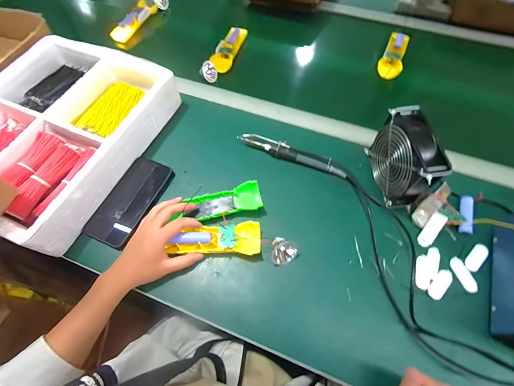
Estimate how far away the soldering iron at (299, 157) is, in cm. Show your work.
Edge pixels: (238, 139), (345, 172)
Actual size across the view ~ 21.6 cm
Size in the image = sqrt((345 - 238)**2 + (172 - 139)**2) = 112 px
Focal length ~ 260 px
Depth = focal length * actual size / size in the image = 260 * 21.6 / 112 = 50.1 cm
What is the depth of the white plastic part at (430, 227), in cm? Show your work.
Edge pixels: (443, 213), (421, 246)
Actual size across the view ~ 6.5 cm
Size in the image = sqrt((443 - 421)**2 + (246 - 213)**2) = 40 px
Depth = focal length * actual size / size in the image = 260 * 6.5 / 40 = 42.2 cm
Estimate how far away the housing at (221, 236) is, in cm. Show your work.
Edge pixels: (165, 245), (261, 245)
Actual size across the view ~ 15.1 cm
Size in the image = 261 - 165 = 96 px
Depth = focal length * actual size / size in the image = 260 * 15.1 / 96 = 40.9 cm
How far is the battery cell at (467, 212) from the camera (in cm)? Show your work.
Edge pixels: (467, 195), (465, 233)
Actual size across the view ~ 6.4 cm
Size in the image = sqrt((467 - 465)**2 + (233 - 195)**2) = 38 px
Depth = focal length * actual size / size in the image = 260 * 6.4 / 38 = 43.8 cm
